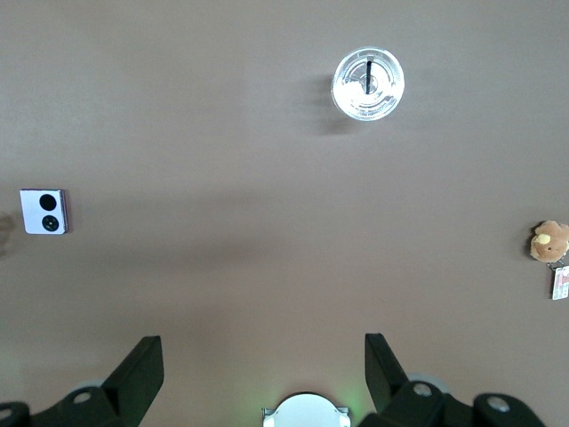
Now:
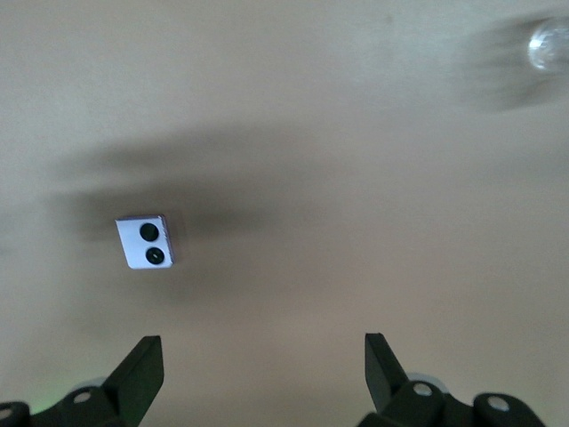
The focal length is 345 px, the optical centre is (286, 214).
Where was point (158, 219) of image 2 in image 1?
[57, 191]
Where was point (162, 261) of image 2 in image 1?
[56, 228]
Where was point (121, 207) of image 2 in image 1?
[27, 184]
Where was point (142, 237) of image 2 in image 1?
[41, 205]
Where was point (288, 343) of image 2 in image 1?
[159, 312]
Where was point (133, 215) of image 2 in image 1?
[36, 188]
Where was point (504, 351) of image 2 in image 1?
[331, 327]
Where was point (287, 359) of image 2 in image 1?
[158, 327]
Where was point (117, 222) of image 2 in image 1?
[21, 192]
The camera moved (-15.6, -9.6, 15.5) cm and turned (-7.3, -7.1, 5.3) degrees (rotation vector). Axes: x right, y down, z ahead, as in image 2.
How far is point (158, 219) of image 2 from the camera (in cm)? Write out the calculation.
In image 1: (57, 191)
Lens distortion: small
Corrected for the turn = (57, 191) rotated by (7.3, 7.1, -5.3) degrees = (109, 168)
Shift in y = 168 − 219 = -51 px
Pixels from centre = 168 − 214 = -46 px
Depth = (focal length × move down − pixels from centre × move ahead) ÷ shift = (345 × (-9.6) − (-46) × 15.5) ÷ (-51) = (-3312 − (-713)) ÷ (-51) = -2599 ÷ (-51) = 51.0 cm
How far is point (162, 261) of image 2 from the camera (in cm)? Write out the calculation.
In image 1: (56, 228)
Lens distortion: small
Corrected for the turn = (56, 228) rotated by (7.3, 7.1, -5.3) degrees = (114, 202)
Shift in y = 202 − 261 = -59 px
Pixels from centre = 202 − 214 = -12 px
Depth = (focal length × move down − pixels from centre × move ahead) ÷ shift = (345 × (-9.6) − (-12) × 15.5) ÷ (-59) = (-3312 − (-186)) ÷ (-59) = -3126 ÷ (-59) = 53.0 cm
